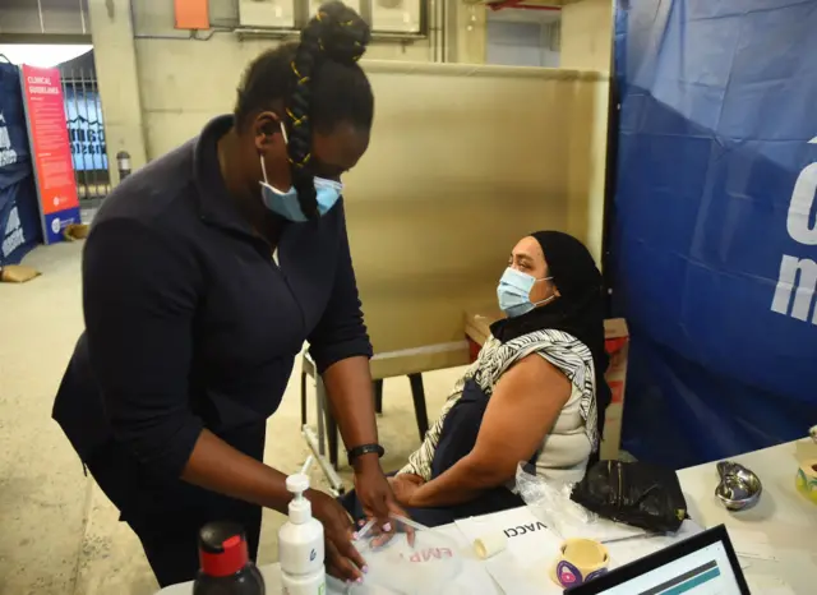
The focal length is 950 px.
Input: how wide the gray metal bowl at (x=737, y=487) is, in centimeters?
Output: Probably around 10 centimeters.
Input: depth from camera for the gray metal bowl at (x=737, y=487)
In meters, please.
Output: It's 1.84 meters away.
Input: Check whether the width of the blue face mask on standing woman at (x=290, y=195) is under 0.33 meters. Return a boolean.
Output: true
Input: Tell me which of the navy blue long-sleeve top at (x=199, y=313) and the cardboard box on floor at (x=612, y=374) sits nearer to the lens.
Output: The navy blue long-sleeve top is nearer the lens.
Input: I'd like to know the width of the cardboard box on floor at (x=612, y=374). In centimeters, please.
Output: Maybe 45 centimeters.
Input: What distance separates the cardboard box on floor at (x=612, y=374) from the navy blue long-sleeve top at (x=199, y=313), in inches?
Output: About 72 inches apart.
